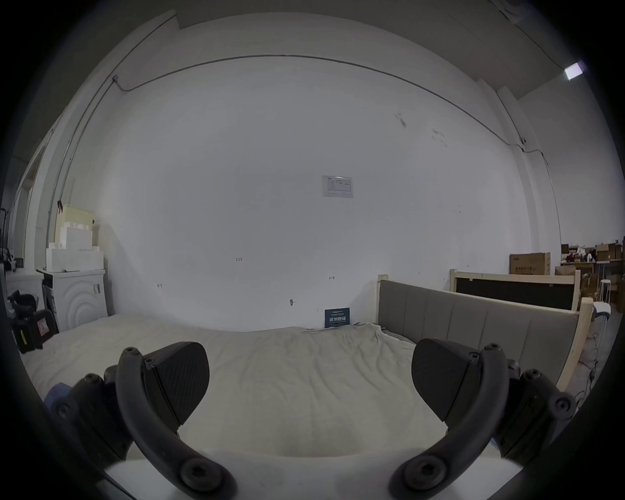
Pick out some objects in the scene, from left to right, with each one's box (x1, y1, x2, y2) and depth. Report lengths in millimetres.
white paper notice: [323, 176, 353, 198], 1266 mm
dark blue sign: [325, 308, 350, 328], 1221 mm

